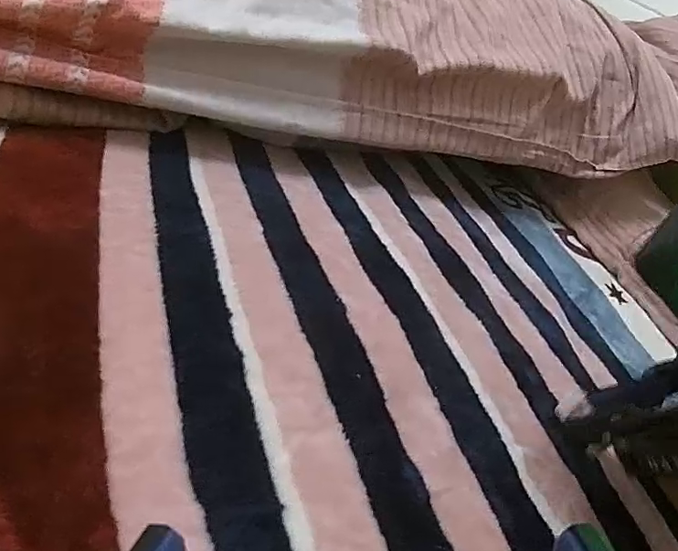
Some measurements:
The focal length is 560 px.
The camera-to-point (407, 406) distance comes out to 27.0 centimetres.
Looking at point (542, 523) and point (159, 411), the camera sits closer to point (159, 411).
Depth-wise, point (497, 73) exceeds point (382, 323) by 16.6 centimetres.
